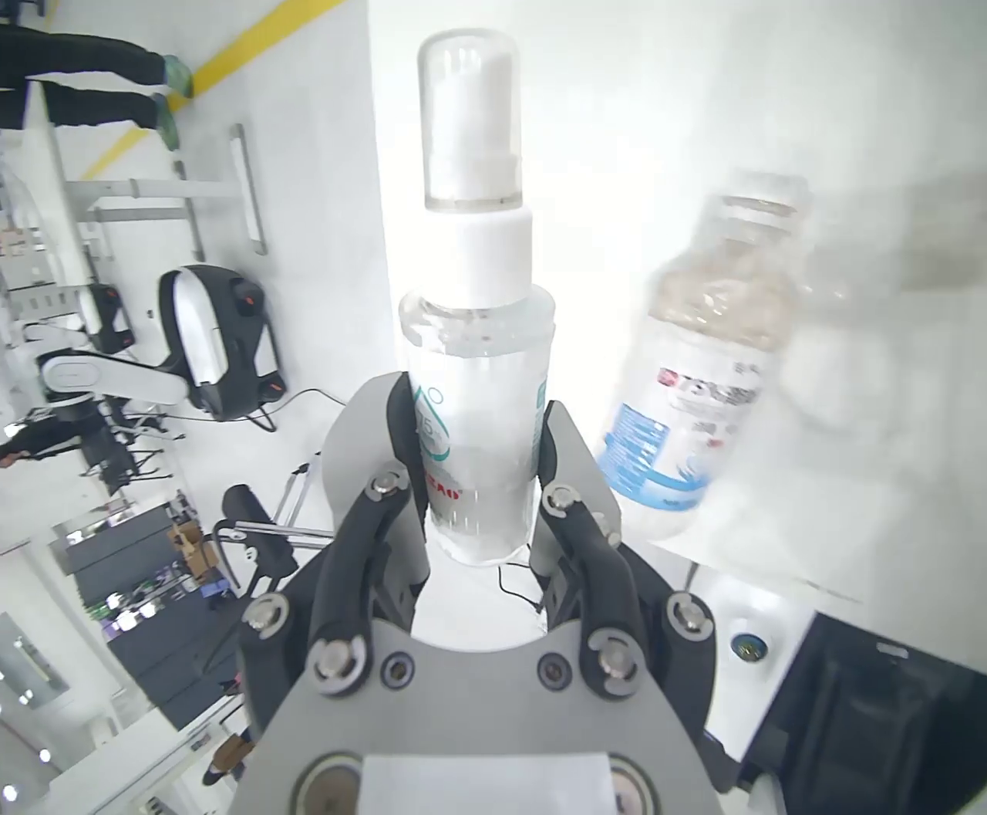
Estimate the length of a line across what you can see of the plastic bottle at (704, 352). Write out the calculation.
Physical span ~ 5.7 cm
Edges: (643, 322), (764, 381)
Span in the image = sqrt((764 - 643)**2 + (381 - 322)**2) = 135 px
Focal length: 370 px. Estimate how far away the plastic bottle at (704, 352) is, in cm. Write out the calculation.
Depth = focal length * physical span / span in the image = 370 * 5.7 / 135 = 15.6 cm
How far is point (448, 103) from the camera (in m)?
0.065
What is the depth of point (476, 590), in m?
1.492
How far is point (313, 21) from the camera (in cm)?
101.3
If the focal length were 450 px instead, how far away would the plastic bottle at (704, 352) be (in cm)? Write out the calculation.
Depth = focal length * physical span / span in the image = 450 * 5.7 / 135 = 19.0 cm
